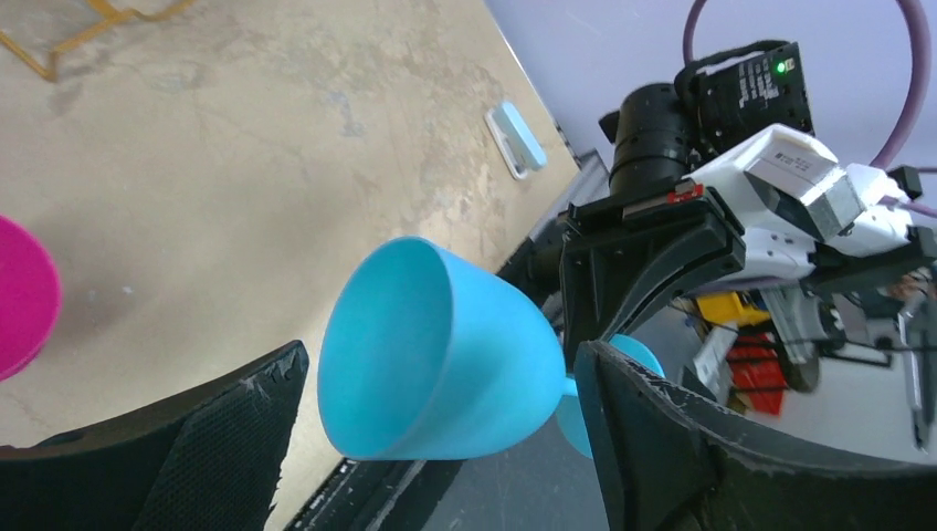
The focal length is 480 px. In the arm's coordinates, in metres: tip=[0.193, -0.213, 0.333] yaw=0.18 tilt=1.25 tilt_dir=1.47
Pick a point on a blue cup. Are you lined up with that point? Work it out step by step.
Blue cup: pixel (443, 382)
Spot straight below the gripper: (447, 350)
Error right in the picture: about 0.001 m
Error up in the picture: about -0.009 m
Picture right, in the arm's axes = (cos(yaw), sin(yaw)) = (cos(0.18), sin(0.18)) = (0.984, 0.179)
Picture up, in the arm's axes = (-sin(yaw), cos(yaw)) = (-0.179, 0.984)
Move = error right * picture right + error up * picture up = 0.001 * (0.984, 0.179) + (-0.009) * (-0.179, 0.984) = (0.003, -0.009) m
Target = tip + move = (0.193, -0.213) + (0.003, -0.009) = (0.196, -0.222) m
Length of the move = sqrt(0.003^2 + (-0.009)^2) = 0.009 m
Lined up (within 0.02 m)? 0.009 < 0.02, so yes
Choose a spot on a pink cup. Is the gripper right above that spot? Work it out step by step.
Pink cup: pixel (30, 287)
Spot straight below the gripper: (447, 350)
Error right in the picture: about -0.113 m
Error up in the picture: about 0.042 m
Picture right, in the arm's axes = (cos(yaw), sin(yaw)) = (cos(0.18), sin(0.18)) = (0.984, 0.179)
Picture up, in the arm's axes = (-sin(yaw), cos(yaw)) = (-0.179, 0.984)
Move = error right * picture right + error up * picture up = -0.113 * (0.984, 0.179) + 0.042 * (-0.179, 0.984) = (-0.119, 0.021) m
Target = tip + move = (0.193, -0.213) + (-0.119, 0.021) = (0.074, -0.192) m
Length of the move = sqrt((-0.119)^2 + 0.021^2) = 0.121 m
Lined up (within 0.02 m)? 0.121 >= 0.02, so no
